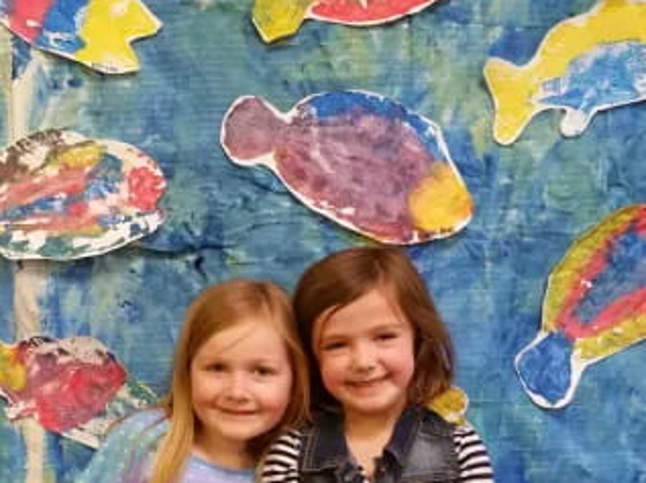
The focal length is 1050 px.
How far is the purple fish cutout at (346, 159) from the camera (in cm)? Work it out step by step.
Edges: (237, 98), (469, 222)
True size ≈ 28.6 cm
Size in pixels = √((469 − 237)² + (222 − 98)²) = 263 px
Depth = focal length × true size ÷ size in pixels = 1050 × 28.6 ÷ 263 = 114.2 cm
